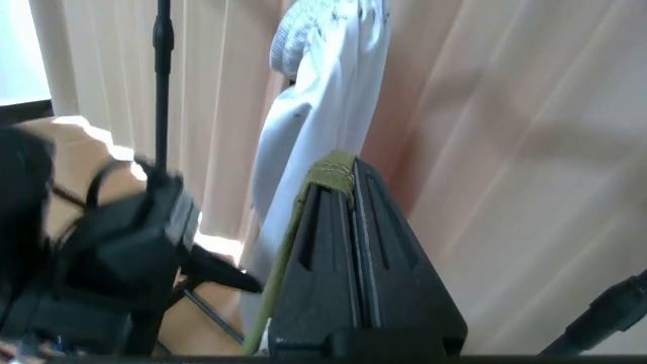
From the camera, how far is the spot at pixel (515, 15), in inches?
It's roughly 18.1in from the lens.
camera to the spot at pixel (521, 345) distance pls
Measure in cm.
The camera is 71.0cm from the spot at pixel (521, 345).
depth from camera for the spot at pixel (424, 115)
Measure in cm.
58.6cm, roughly.
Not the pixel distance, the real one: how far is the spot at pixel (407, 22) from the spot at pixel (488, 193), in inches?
It's about 13.1in.
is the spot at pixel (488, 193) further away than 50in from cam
Nope.
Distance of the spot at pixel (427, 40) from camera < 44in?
Yep.
